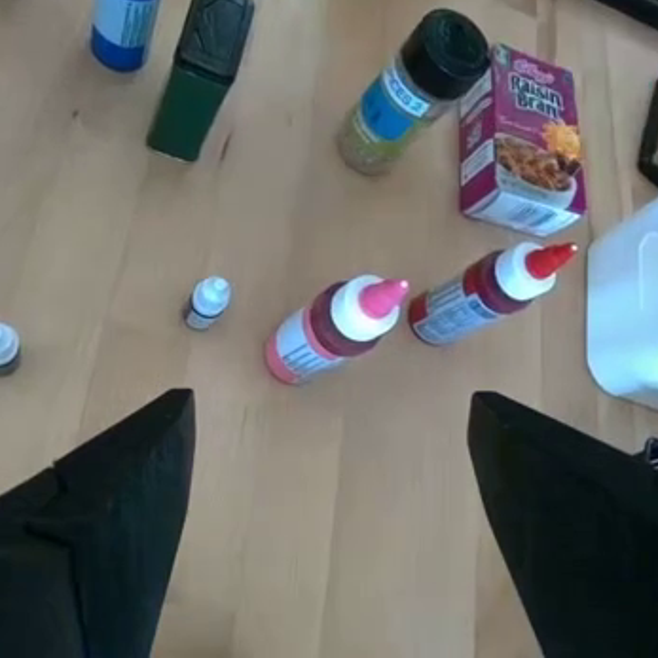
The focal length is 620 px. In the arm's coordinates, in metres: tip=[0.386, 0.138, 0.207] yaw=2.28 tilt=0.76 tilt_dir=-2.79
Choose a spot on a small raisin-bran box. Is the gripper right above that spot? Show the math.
Small raisin-bran box: at (522, 173)
Spot straight below the gripper: (160, 492)
Gap right in the image ≈ 0.217 m
Gap up in the image ≈ 0.205 m
Image right, in the arm's axes = (cos(yaw), sin(yaw)) = (cos(2.28), sin(2.28)) = (-0.651, 0.759)
Image up, in the arm's axes = (-sin(yaw), cos(yaw)) = (-0.759, -0.651)
Move = gap right × image right + gap up × image up = 0.217 × (-0.651, 0.759) + 0.205 × (-0.759, -0.651) = (-0.297, 0.031) m
New position = tip + move = (0.386, 0.138) + (-0.297, 0.031) = (0.089, 0.169) m
Distance to move = √((-0.297)² + 0.031²) = 0.299 m
Lined up (within 0.02 m)? 0.299 ≥ 0.02, so no
